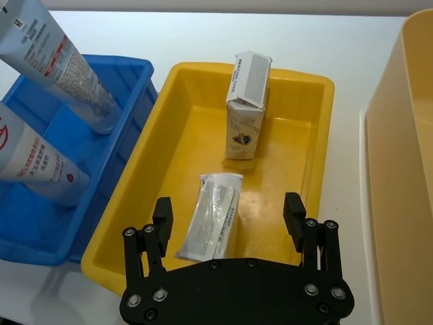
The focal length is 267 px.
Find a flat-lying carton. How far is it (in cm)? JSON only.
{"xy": [211, 219], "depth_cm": 18.6}
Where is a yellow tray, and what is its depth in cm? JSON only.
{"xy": [318, 135], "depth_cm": 24.3}
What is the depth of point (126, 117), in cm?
28.4
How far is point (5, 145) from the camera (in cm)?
21.8
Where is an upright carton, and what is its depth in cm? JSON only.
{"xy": [245, 115], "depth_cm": 23.1}
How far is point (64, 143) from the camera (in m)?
0.368
